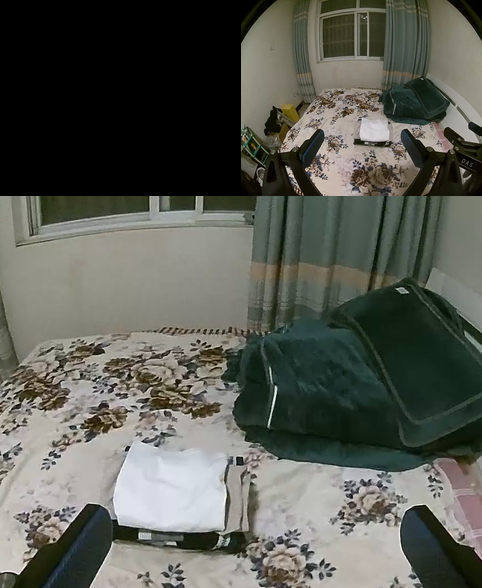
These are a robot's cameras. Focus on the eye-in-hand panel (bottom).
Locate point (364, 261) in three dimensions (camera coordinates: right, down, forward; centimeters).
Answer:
(59.3, -64.2, 152.7)

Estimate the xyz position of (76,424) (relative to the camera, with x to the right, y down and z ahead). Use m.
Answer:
(-0.538, 0.103, 1.034)

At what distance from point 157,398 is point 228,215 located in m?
1.034

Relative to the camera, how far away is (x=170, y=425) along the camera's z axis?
1046 mm

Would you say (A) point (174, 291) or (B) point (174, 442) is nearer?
(B) point (174, 442)

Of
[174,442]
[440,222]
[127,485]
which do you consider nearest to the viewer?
[127,485]

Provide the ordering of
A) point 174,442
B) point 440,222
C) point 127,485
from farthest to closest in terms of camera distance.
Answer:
point 440,222 → point 174,442 → point 127,485

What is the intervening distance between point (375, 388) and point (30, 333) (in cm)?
196.5

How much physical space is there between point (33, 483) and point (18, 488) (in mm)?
54

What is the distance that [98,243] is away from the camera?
1.595 metres

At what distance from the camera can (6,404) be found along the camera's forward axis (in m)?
1.106

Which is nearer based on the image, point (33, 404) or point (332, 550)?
point (332, 550)

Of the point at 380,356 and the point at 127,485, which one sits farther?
the point at 380,356

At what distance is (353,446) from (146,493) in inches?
23.23

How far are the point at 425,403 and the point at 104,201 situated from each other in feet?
6.005

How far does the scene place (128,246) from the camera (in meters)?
1.610

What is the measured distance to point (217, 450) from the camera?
967mm

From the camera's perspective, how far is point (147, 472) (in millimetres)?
672

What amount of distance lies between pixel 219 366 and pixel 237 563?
2.642 ft

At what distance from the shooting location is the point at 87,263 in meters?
1.652

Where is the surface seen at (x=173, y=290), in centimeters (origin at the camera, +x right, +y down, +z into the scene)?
(-35.5, -52.6, 173.4)

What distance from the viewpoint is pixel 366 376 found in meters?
0.971

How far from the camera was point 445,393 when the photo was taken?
34.23 inches
